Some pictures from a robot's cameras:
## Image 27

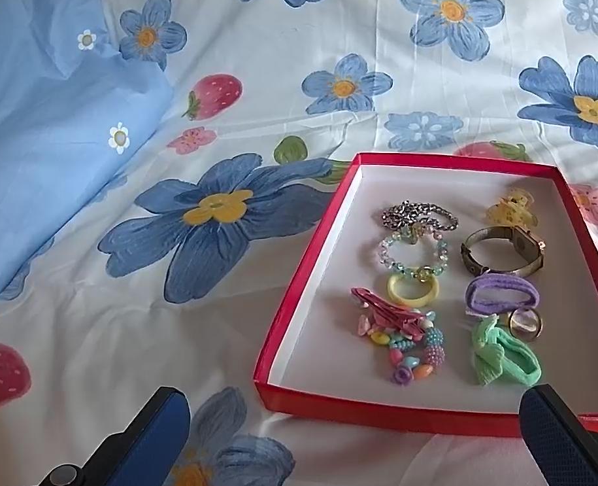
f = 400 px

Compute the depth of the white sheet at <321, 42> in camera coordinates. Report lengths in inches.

Around 24.7 inches.

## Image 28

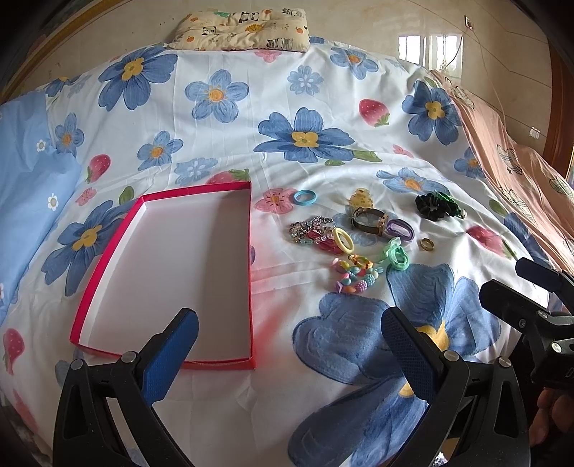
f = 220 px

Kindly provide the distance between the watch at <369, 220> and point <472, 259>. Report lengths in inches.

7.1 inches or so.

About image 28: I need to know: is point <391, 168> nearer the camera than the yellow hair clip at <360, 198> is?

Nope.

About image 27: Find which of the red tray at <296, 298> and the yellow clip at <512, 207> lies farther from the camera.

That would be the yellow clip.

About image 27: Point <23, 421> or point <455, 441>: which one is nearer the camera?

point <455, 441>

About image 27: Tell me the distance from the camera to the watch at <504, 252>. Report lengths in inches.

I'd say 11.5 inches.

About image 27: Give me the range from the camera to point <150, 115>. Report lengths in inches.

Maybe 26.4 inches.

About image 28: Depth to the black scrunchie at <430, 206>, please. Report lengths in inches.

About 13.6 inches from the camera.

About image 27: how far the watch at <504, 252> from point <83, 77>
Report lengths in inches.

~29.1 inches

